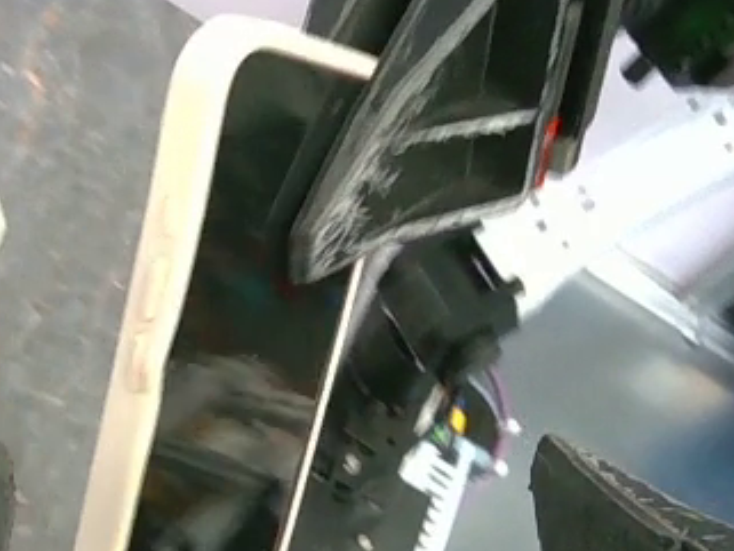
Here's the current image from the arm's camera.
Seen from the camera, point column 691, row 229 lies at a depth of 86 cm.
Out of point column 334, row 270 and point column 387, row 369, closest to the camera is point column 334, row 270.
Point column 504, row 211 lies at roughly 24 cm from the camera.
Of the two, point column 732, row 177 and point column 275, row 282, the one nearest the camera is point column 275, row 282.
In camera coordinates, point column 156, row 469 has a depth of 18 cm.
